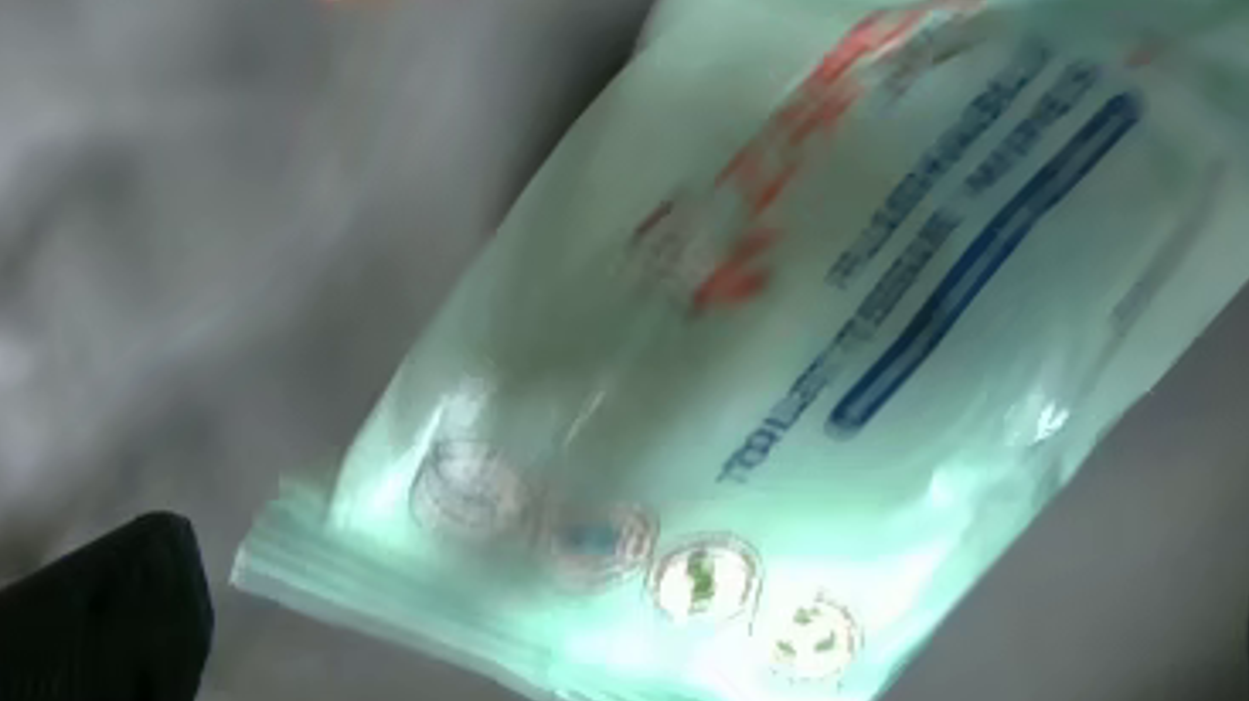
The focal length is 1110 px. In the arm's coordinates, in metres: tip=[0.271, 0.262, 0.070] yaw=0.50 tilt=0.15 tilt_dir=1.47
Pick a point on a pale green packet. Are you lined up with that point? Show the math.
Pale green packet: at (992, 107)
Spot straight below the gripper: (681, 320)
Gap right in the image ≈ 0.032 m
Gap up in the image ≈ 0.033 m
Image right, in the arm's axes = (cos(yaw), sin(yaw)) = (cos(0.50), sin(0.50)) = (0.878, 0.479)
Image up, in the arm's axes = (-sin(yaw), cos(yaw)) = (-0.479, 0.878)
Move = gap right · image right + gap up · image up = 0.032 · (0.878, 0.479) + 0.033 · (-0.479, 0.878) = (0.012, 0.044) m
Goal = tip + move = (0.271, 0.262) + (0.012, 0.044) = (0.283, 0.306) m
Length of the move = √(0.012² + 0.044²) = 0.046 m
Lined up (within 0.02 m)? 0.046 ≥ 0.02, so no
